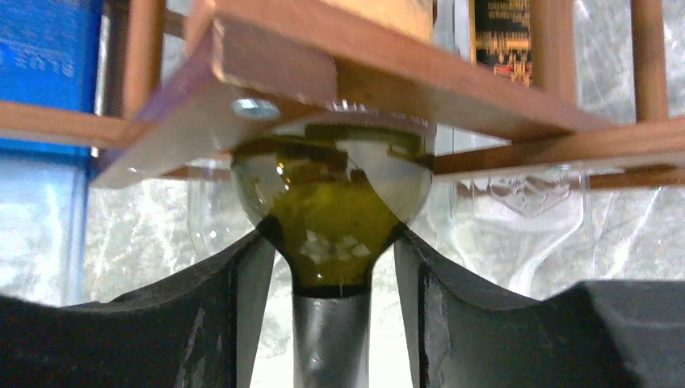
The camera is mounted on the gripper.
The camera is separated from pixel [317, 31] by 54 millimeters.
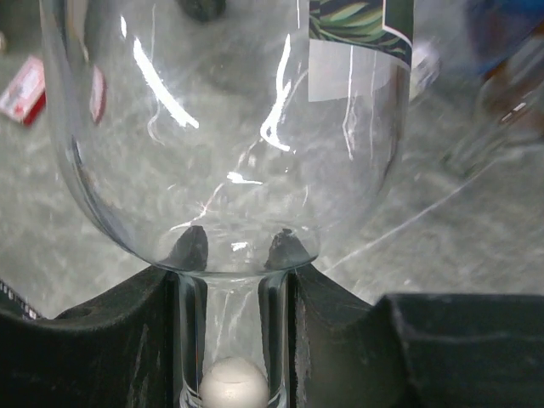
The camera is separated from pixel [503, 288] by 372 millimeters.
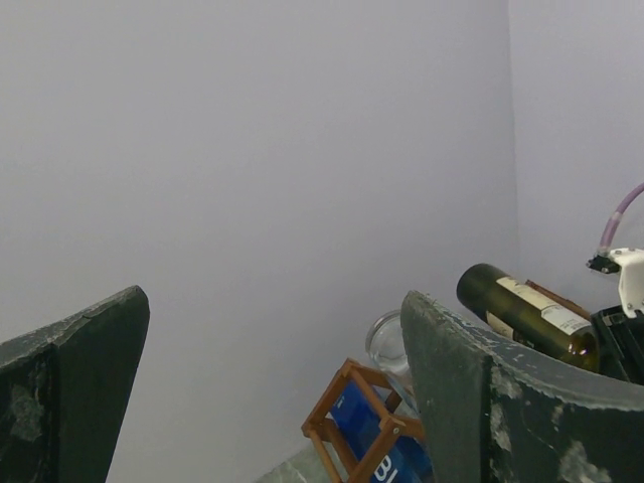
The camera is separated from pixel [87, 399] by 98 millimeters.
